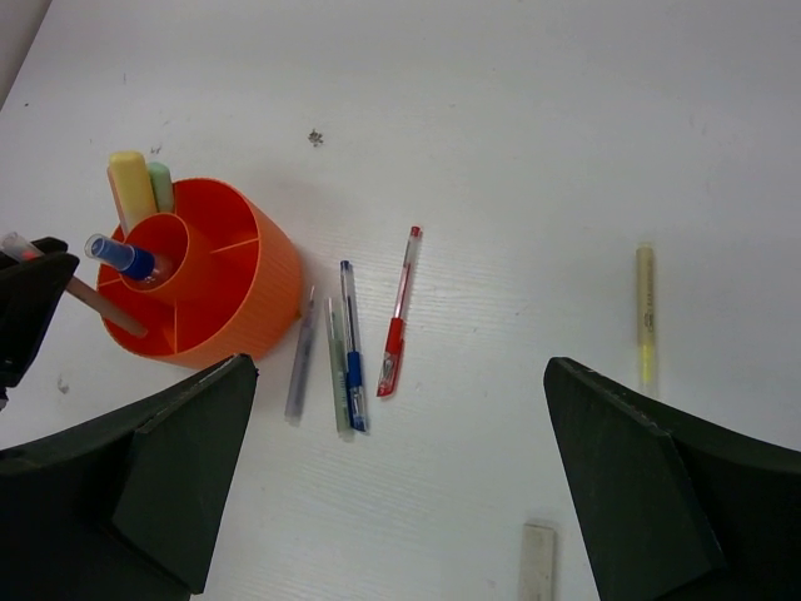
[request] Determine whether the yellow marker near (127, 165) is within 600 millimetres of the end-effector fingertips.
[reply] Yes
